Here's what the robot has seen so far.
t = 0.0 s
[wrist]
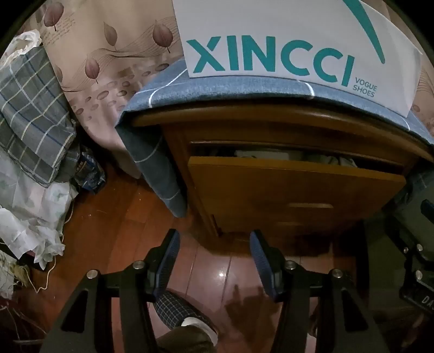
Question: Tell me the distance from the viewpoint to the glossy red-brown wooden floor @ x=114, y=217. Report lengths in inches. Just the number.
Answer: 24.9

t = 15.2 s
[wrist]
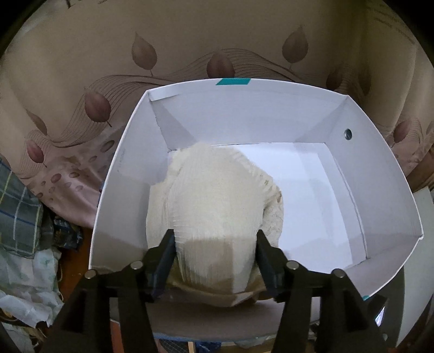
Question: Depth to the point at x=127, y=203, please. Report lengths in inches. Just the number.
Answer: 5.1

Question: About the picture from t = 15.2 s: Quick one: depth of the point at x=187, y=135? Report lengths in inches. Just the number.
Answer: 9.2

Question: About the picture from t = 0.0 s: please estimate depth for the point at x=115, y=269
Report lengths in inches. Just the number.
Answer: 19.7

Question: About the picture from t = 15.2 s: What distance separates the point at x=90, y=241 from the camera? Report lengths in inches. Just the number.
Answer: 26.0

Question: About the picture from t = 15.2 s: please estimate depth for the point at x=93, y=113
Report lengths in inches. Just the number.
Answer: 10.9

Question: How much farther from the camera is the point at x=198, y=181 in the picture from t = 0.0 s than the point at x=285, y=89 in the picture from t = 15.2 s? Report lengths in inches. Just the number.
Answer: 2.6

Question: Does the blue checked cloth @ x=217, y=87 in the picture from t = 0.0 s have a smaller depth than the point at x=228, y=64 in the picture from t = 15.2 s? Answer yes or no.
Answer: Yes

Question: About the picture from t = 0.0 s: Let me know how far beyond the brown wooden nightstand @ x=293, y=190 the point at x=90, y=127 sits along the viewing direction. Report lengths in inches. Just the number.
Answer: 10.1

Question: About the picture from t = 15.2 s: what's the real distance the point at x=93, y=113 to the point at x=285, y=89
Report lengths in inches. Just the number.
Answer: 14.9

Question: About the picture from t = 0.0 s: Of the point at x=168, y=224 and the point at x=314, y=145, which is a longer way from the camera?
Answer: point at x=168, y=224

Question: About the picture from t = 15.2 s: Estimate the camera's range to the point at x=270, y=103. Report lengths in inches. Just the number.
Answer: 7.6

